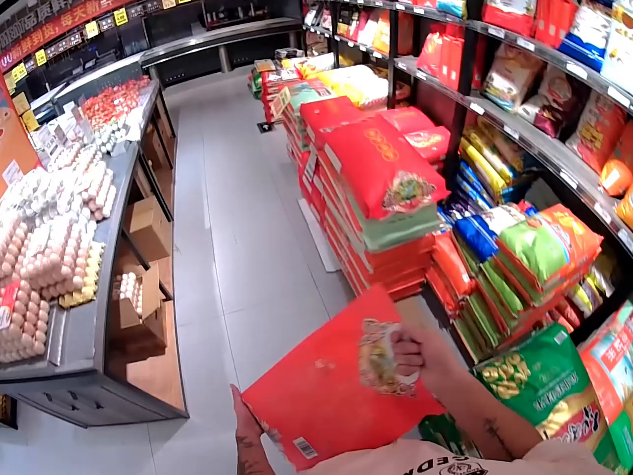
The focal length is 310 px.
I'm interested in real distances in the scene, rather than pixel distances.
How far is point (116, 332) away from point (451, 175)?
216.6 centimetres

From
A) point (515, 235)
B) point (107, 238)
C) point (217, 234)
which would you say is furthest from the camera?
point (217, 234)

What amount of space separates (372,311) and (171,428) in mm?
1423

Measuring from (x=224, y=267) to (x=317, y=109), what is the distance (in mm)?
1157

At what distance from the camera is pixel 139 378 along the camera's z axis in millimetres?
1263

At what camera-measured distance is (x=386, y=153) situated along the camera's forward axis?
117.8 centimetres

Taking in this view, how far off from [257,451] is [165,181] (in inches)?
100.77

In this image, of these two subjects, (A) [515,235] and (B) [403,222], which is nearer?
(A) [515,235]

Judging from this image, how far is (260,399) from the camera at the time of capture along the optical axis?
577 mm

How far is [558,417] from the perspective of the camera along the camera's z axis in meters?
0.522

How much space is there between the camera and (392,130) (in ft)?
4.267

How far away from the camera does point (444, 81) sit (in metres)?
1.510

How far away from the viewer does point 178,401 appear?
1.275 metres

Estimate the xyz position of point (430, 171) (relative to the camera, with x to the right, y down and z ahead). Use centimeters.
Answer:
(46.5, -26.7, 115.9)

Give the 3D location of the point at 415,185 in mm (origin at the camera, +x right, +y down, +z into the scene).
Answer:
(387, -203, 1139)

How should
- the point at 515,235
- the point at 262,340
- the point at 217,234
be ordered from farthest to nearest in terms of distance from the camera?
the point at 217,234 > the point at 262,340 > the point at 515,235

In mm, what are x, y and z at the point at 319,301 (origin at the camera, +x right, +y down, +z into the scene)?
(19, 363, 1713)

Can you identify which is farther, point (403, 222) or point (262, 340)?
point (262, 340)

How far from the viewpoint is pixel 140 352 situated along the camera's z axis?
1.337 m

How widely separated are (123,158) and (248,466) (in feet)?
5.607

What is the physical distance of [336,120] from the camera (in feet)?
5.297

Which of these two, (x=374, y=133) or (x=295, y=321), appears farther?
(x=295, y=321)

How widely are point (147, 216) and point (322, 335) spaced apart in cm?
170.8
